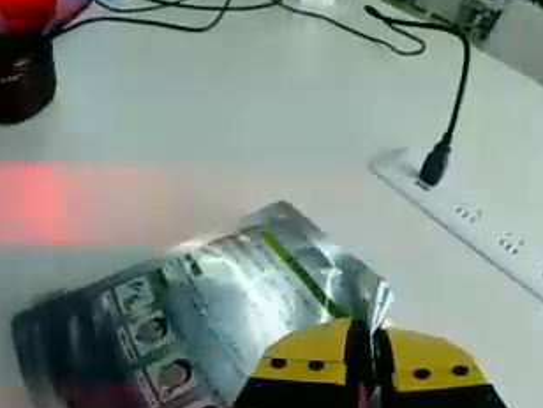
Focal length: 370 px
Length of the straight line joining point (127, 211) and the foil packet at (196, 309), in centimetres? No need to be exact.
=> 10 cm
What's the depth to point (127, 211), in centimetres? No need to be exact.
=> 22 cm
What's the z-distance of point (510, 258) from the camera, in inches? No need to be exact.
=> 9 in
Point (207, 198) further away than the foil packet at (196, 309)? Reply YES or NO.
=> YES
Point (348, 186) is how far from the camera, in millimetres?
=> 263 mm
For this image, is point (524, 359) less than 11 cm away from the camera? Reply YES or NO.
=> NO
